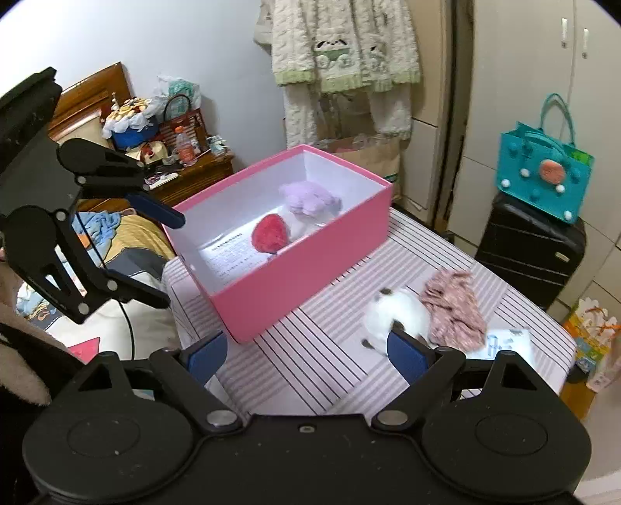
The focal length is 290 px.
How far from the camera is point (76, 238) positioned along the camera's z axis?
142mm

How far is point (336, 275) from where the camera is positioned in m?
0.404

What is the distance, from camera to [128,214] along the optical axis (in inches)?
41.49

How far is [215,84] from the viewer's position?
114.8cm

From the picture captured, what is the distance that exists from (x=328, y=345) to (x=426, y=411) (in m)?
0.286

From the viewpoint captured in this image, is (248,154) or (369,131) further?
(248,154)

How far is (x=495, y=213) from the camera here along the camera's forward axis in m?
0.730

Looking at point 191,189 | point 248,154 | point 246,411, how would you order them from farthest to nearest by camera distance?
1. point 248,154
2. point 191,189
3. point 246,411

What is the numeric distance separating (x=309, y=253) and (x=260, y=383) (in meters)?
0.163

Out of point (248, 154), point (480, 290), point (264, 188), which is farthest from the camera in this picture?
point (248, 154)

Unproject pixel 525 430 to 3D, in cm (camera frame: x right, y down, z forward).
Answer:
(4.9, 3.6, 4.3)

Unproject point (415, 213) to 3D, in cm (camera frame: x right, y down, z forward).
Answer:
(56.1, -28.6, 140.0)

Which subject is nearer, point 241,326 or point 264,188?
point 241,326

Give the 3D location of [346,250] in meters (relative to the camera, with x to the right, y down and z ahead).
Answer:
(0.054, -0.025, 0.385)

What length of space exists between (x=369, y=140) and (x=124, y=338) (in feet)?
3.698

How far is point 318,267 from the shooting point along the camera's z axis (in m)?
0.362

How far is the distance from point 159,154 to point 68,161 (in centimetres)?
104.5

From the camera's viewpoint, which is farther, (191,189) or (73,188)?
(191,189)

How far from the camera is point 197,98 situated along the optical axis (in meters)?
1.066

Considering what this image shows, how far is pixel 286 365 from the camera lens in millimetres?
329

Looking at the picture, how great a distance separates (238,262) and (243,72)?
1.233 meters

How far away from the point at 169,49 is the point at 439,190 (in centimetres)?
128.2

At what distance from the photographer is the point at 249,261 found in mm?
446
